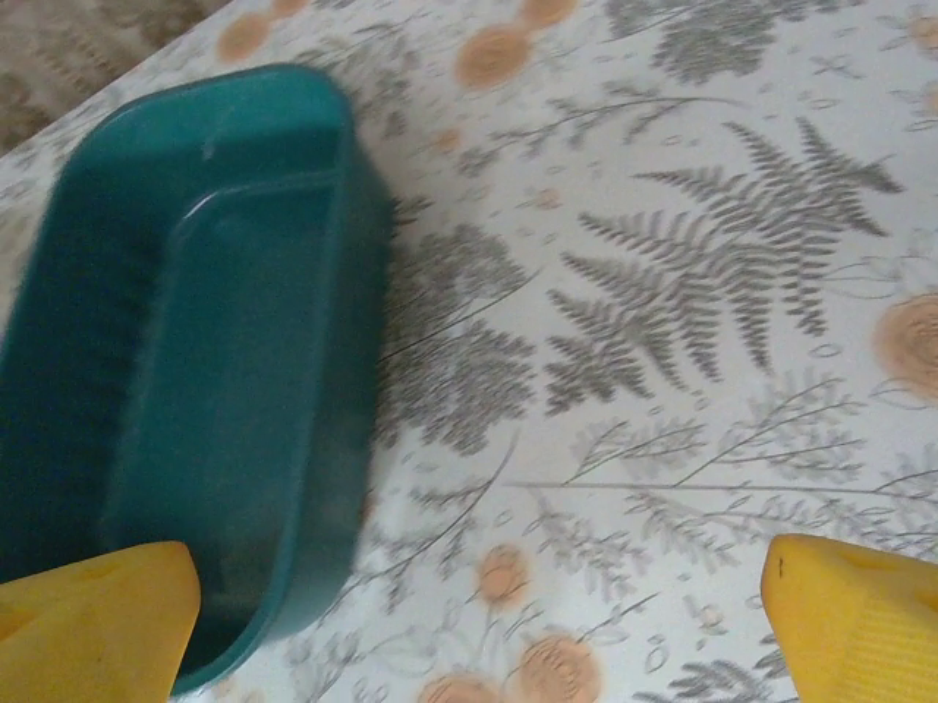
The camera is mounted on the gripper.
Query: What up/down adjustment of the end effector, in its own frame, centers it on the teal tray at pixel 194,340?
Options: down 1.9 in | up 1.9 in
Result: down 1.9 in
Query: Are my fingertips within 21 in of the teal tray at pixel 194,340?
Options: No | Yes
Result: Yes
